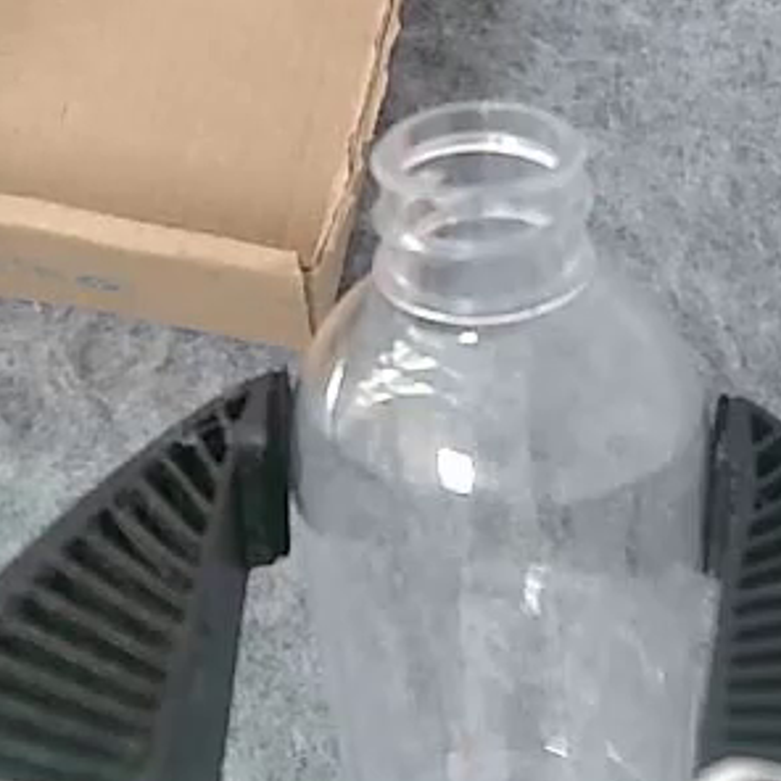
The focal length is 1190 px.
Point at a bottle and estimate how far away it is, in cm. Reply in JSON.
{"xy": [499, 402], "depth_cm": 12.8}
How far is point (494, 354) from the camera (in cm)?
13.0
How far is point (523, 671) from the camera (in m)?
0.14
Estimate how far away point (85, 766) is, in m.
0.08
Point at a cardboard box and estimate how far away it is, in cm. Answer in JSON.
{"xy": [135, 59], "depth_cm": 27.8}
